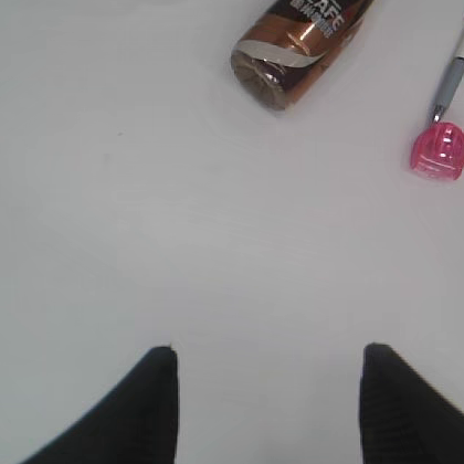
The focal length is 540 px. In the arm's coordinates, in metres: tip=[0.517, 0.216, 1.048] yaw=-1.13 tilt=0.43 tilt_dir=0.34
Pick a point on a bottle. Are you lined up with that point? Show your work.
Bottle: pixel (294, 43)
Going straight down, the gripper lands at: (246, 308)
Gap right in the image ≈ 0.029 m
Gap up in the image ≈ 0.176 m
Image right, in the arm's axes = (cos(yaw), sin(yaw)) = (cos(-1.13), sin(-1.13)) = (0.427, -0.904)
Image up, in the arm's axes = (-sin(yaw), cos(yaw)) = (0.904, 0.427)
Move = gap right × image right + gap up × image up = 0.029 × (0.427, -0.904) + 0.176 × (0.904, 0.427) = (0.171, 0.049) m
Target = tip + move = (0.517, 0.216) + (0.171, 0.049) = (0.688, 0.265) m
Distance to move = √(0.171² + 0.049²) = 0.178 m
Lined up (within 0.02 m)? 0.178 ≥ 0.02, so no
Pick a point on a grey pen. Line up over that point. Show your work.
Grey pen: pixel (449, 83)
Going straight down, the gripper lands at: (246, 308)
Gap right in the image ≈ 0.150 m
Gap up in the image ≈ 0.169 m
Image right, in the arm's axes = (cos(yaw), sin(yaw)) = (cos(-1.13), sin(-1.13)) = (0.427, -0.904)
Image up, in the arm's axes = (-sin(yaw), cos(yaw)) = (0.904, 0.427)
Move = gap right × image right + gap up × image up = 0.150 × (0.427, -0.904) + 0.169 × (0.904, 0.427) = (0.217, -0.063) m
Target = tip + move = (0.517, 0.216) + (0.217, -0.063) = (0.734, 0.153) m
Distance to move = √(0.217² + (-0.063)²) = 0.226 m
Already lined up (within 0.02 m)? 0.226 ≥ 0.02, so no
